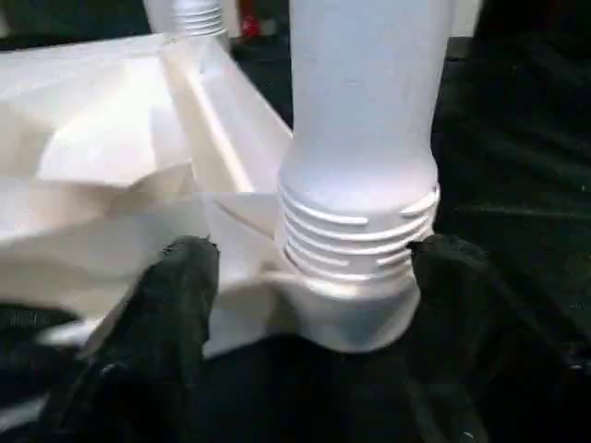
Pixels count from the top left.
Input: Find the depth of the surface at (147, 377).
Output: 6 cm.
